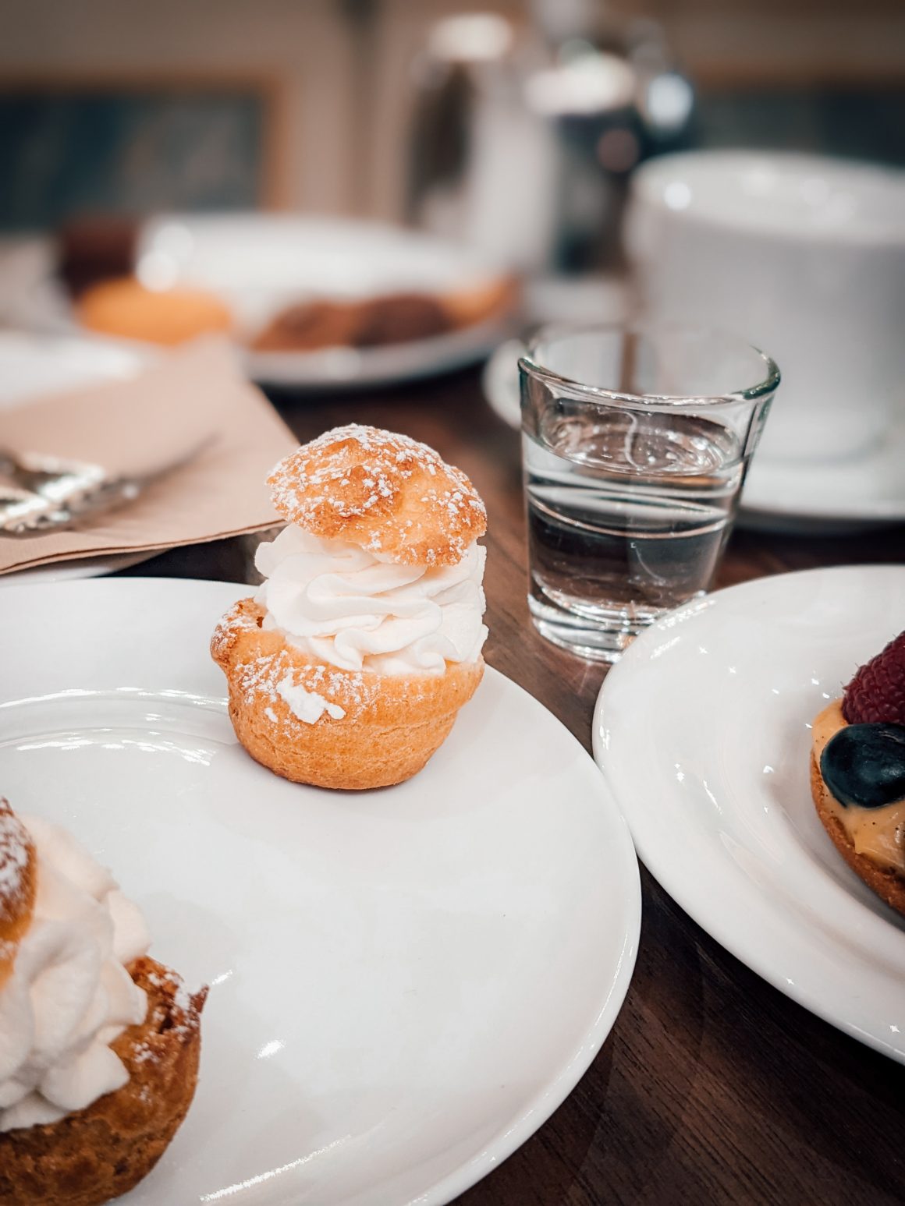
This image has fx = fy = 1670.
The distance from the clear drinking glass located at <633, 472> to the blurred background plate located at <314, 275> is 37.7cm.
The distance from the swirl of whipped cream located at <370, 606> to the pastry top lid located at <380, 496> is 2.4cm.
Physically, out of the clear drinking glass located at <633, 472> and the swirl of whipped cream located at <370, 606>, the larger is the clear drinking glass.
